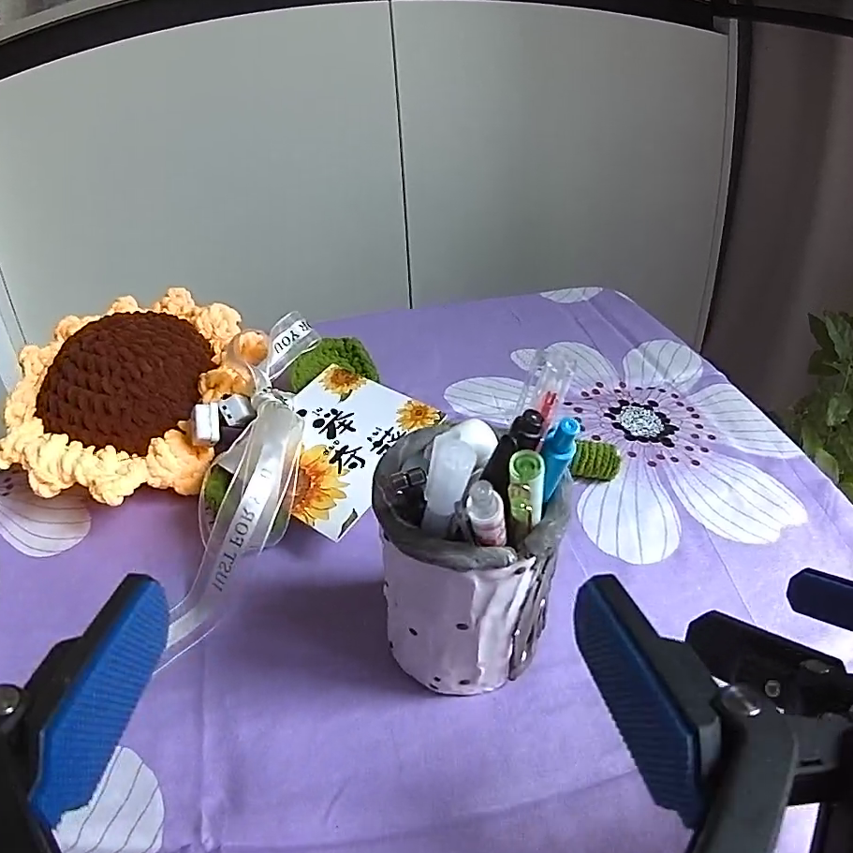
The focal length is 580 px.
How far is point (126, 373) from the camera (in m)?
0.338
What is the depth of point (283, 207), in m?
0.646
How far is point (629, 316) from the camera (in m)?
0.500
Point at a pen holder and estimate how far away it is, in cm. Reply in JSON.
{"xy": [466, 610], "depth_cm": 19.0}
